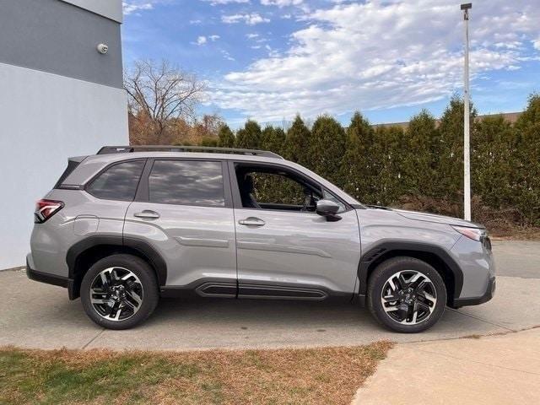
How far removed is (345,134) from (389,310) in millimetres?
8154

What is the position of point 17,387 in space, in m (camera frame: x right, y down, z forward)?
(-1.90, 1.39, 3.43)

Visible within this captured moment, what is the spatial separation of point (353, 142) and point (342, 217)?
753cm

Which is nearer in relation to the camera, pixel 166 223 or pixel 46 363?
pixel 46 363

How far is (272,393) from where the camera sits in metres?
3.37

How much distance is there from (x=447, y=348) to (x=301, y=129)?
8.96 m

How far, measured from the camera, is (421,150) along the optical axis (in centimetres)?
1108

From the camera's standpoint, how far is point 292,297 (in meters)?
4.57

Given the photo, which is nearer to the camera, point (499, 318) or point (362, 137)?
point (499, 318)

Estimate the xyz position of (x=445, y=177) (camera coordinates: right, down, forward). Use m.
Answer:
(4.15, -0.59, 10.84)

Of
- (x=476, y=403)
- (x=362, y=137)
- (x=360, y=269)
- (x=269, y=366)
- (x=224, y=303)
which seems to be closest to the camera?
(x=476, y=403)

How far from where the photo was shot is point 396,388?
3.46 metres

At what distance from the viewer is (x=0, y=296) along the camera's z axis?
5.93m

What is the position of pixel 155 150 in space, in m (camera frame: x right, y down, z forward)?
(-1.24, -0.56, 4.95)

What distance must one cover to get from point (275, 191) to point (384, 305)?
7474 millimetres

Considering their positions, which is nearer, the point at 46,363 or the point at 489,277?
the point at 46,363

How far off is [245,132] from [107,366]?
10.4m

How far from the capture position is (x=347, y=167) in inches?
469

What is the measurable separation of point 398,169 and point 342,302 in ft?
24.3

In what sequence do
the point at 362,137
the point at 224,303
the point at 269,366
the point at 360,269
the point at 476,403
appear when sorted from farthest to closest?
the point at 362,137, the point at 224,303, the point at 360,269, the point at 269,366, the point at 476,403

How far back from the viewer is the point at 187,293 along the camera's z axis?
459cm

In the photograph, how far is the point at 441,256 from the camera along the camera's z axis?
14.8ft

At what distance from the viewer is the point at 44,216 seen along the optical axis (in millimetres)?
4641
